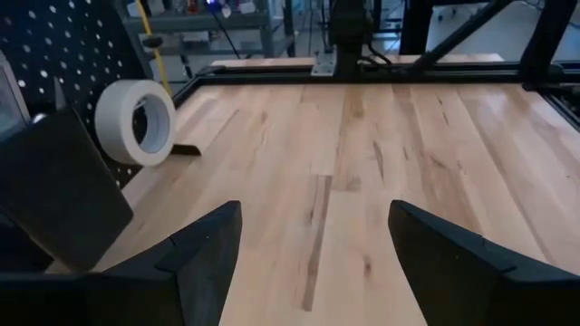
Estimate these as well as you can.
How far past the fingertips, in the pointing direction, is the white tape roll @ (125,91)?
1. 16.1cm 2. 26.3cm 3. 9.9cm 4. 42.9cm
2
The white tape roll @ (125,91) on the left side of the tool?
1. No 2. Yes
2
